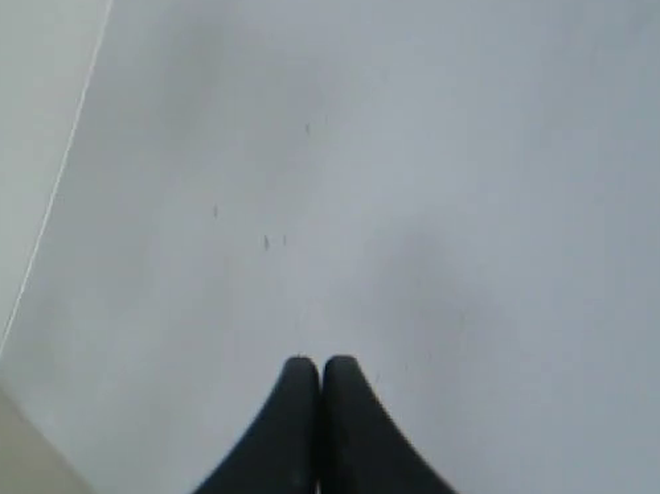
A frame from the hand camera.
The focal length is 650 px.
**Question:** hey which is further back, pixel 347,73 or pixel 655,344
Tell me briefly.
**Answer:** Pixel 347,73, by depth.

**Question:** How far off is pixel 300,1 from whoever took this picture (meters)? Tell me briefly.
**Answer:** 0.670 meters from the camera.

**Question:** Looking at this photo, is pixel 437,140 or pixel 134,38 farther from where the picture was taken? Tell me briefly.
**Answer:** Pixel 134,38 is further.

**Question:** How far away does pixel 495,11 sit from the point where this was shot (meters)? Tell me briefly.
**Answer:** I'd say 0.548 meters.

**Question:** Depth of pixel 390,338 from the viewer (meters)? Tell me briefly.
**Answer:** 0.607 meters, roughly.

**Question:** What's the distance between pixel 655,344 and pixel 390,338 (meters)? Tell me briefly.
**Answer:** Best guess: 0.219 meters.

